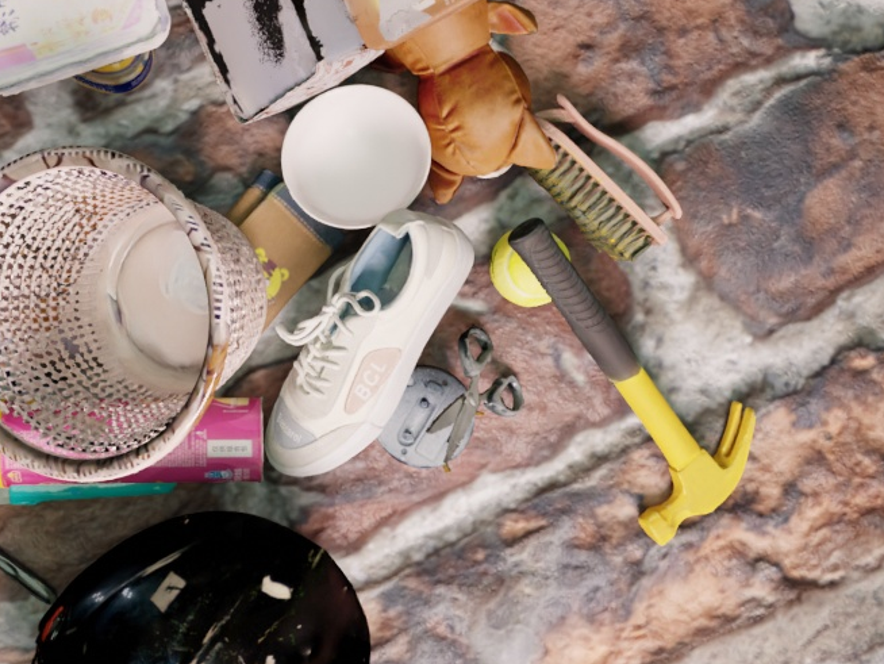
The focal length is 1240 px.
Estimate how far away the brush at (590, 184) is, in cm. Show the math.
Edge pixels: (535, 114), (665, 242)
Physical size across the view ≈ 15.0 cm
Size in the image = √((665 − 535)² + (242 − 114)²) = 182 px
Depth = focal length × physical size / size in the image = 1240 × 15.0 / 182 = 102.2 cm
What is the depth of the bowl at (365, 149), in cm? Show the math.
Edge pixels: (281, 157), (431, 157)
Physical size across the view ≈ 12.2 cm
Size in the image = 431 − 281 = 150 px
Depth = focal length × physical size / size in the image = 1240 × 12.2 / 150 = 100.9 cm
